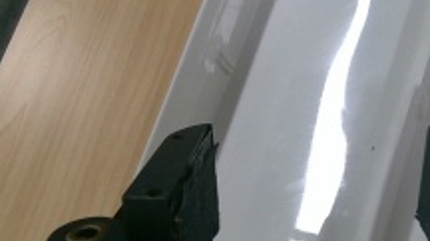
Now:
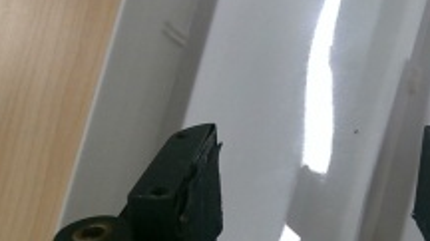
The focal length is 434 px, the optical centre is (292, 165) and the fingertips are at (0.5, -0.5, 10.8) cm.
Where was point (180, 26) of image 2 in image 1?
[230, 58]
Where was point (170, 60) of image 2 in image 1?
[218, 86]
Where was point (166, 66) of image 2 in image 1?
[214, 90]
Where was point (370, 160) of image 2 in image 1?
[383, 172]
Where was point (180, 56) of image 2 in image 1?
[226, 83]
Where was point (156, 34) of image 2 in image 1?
[211, 62]
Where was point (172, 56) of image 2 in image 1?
[220, 82]
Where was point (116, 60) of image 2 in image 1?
[176, 80]
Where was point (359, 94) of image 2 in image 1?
[376, 118]
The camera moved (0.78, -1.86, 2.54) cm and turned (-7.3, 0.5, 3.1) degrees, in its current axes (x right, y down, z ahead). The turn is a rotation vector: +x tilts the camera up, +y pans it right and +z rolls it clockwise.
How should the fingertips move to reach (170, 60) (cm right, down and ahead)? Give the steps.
Match in image 1: (218, 86)
Lens distortion: small
Corrected for the turn = (218, 86) rotated by (7.3, -0.5, -3.1) degrees = (206, 31)
Disparity in x = 206 − 170 = 36 px
Pixels from centre = 206 − 292 = -86 px
Depth = (focal length × move right − pixels from centre × move ahead) / disparity = (434 × 0.78 − (-86) × 2.54) / 36 = (338.52 − (-218.44)) / 36 = 556.96 / 36 = 15.5 cm
Right of the camera = (x − centre x) × depth / focal length = (170 − 292) × 15.5 / 434 = -4.4 cm
Down from the camera = (y − centre y) × depth / focal length = (60 − 165) × 15.5 / 434 = -3.8 cm
From the fingertips = (right, down, depth) − fingertips = (-4.4, -3.8, 15.5) − (0.5, -0.5, 10.8) = (-4.9, -3.3, 4.7) cm
If I closed now, would that point be between the fingertips? no
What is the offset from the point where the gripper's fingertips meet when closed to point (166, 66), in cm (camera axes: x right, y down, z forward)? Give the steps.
Match in image 1: (214, 90)
Lens distortion: small
Corrected for the turn = (214, 90) rotated by (7.3, -0.5, -3.1) degrees = (202, 36)
Disparity in x = 202 − 166 = 36 px
Pixels from centre = 202 − 292 = -90 px
Depth = (focal length × move right − pixels from centre × move ahead) / disparity = (434 × 0.78 − (-90) × 2.54) / 36 = (338.52 − (-228.6)) / 36 = 567.12 / 36 = 15.8 cm
Right of the camera = (x − centre x) × depth / focal length = (166 − 292) × 15.8 / 434 = -4.6 cm
Down from the camera = (y − centre y) × depth / focal length = (66 − 165) × 15.8 / 434 = -3.6 cm
From the fingertips = (right, down, depth) − fingertips = (-4.6, -3.6, 15.8) − (0.5, -0.5, 10.8) = (-5.1, -3.1, 5.0) cm
If I closed now, would that point be between the fingertips? no
